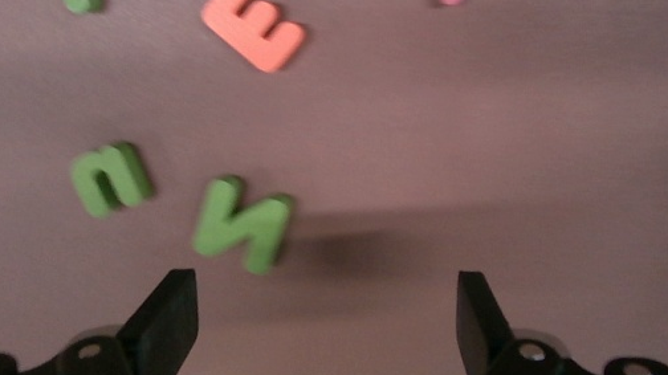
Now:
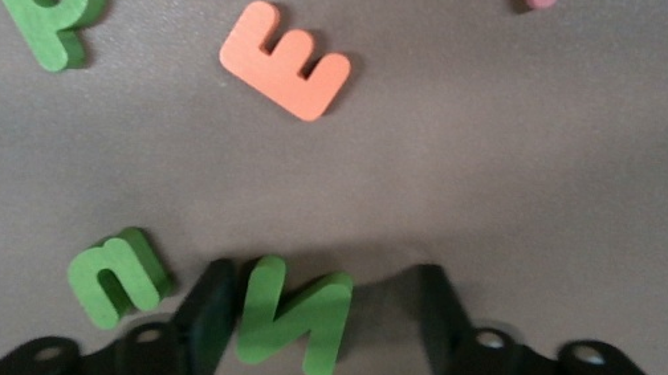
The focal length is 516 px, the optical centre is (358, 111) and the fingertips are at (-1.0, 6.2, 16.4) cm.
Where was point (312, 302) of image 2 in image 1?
[257, 213]
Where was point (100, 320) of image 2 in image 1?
[93, 209]
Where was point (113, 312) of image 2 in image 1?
[104, 204]
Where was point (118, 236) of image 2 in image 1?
[113, 146]
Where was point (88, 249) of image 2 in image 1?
[88, 154]
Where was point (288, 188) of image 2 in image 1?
[247, 123]
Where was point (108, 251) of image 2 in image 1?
[103, 157]
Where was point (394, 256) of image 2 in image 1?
[326, 185]
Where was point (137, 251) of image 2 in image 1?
[126, 160]
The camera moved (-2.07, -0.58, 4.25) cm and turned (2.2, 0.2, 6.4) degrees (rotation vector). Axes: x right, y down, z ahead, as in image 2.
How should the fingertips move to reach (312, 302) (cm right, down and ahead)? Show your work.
Match in image 1: (257, 213)
Lens distortion: small
Corrected for the turn = (257, 213) rotated by (-2.2, -0.2, -6.4) degrees = (267, 245)
Parallax in y = 245 - 302 = -57 px
Pixels from centre = 245 - 111 = 134 px
Depth = (focal length · move down - pixels from centre · move ahead) / parallax = (516 · (-0.58) - 134 · 4.25) / (-57) = (-299.28 - 569.5) / (-57) = -868.78 / (-57) = 15.2 cm
Right of the camera = (x - centre x) · depth / focal length = (312 - 358) · 15.2 / 516 = -1.4 cm
Down from the camera = (y - centre y) · depth / focal length = (302 - 111) · 15.2 / 516 = 5.6 cm
From the fingertips = (right, down, depth) - fingertips = (-1.4, 5.6, 15.2) - (-1.0, 6.2, 16.4) = (-0.4, -0.6, -1.2) cm
Would closing now pinch that exact spot? yes
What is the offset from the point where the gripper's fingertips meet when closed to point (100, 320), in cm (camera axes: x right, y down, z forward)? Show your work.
Match in image 1: (93, 209)
Lens distortion: small
Corrected for the turn = (93, 209) rotated by (-2.2, -0.2, -6.4) degrees = (102, 259)
Parallax in y = 259 - 320 = -61 px
Pixels from centre = 259 - 111 = 148 px
Depth = (focal length · move down - pixels from centre · move ahead) / parallax = (516 · (-0.58) - 148 · 4.25) / (-61) = (-299.28 - 629) / (-61) = -928.28 / (-61) = 15.2 cm
Right of the camera = (x - centre x) · depth / focal length = (100 - 358) · 15.2 / 516 = -7.6 cm
Down from the camera = (y - centre y) · depth / focal length = (320 - 111) · 15.2 / 516 = 6.2 cm
From the fingertips = (right, down, depth) - fingertips = (-7.6, 6.2, 15.2) - (-1.0, 6.2, 16.4) = (-6.6, 0.0, -1.2) cm
Would closing now pinch that exact spot? no
